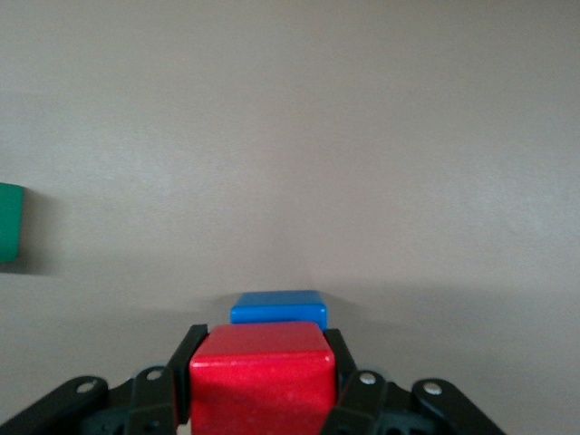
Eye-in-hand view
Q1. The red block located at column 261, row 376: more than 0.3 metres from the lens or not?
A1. No.

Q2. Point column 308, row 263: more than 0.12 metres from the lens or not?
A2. Yes.

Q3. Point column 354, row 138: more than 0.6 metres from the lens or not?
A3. No.

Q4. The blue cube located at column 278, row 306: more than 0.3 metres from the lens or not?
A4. No.

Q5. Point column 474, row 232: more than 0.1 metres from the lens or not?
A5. Yes.

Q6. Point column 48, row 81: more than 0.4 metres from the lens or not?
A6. No.

